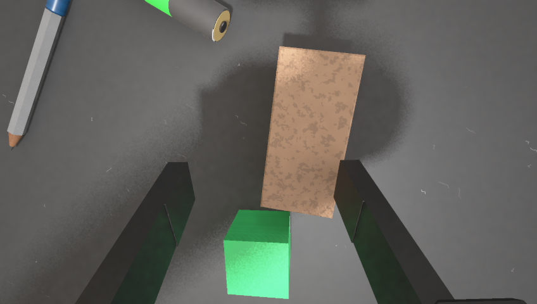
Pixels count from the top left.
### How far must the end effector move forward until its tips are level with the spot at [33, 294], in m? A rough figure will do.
Around 0.03 meters.

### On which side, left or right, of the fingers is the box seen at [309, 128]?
Right.

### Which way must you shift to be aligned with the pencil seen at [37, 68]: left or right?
Left.

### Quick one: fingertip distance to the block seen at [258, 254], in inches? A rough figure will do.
Around 2 inches.

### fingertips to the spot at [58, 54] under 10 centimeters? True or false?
False.

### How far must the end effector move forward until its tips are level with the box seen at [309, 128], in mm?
Around 15 millimeters.

